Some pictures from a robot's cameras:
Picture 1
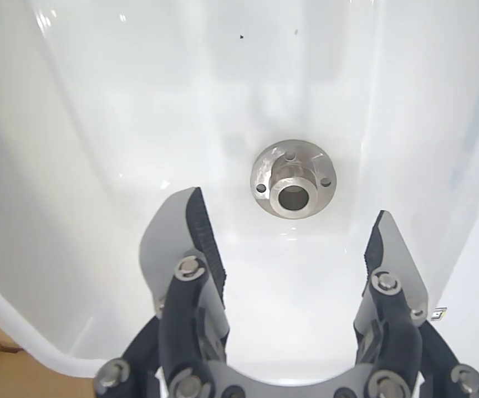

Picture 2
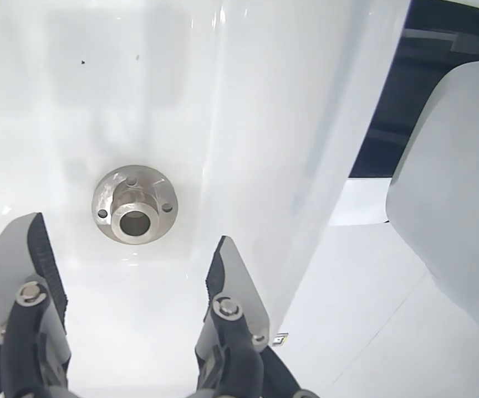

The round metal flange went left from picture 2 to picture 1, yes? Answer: no
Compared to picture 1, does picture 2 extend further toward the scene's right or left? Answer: right
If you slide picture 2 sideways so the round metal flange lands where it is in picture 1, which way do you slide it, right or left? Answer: right
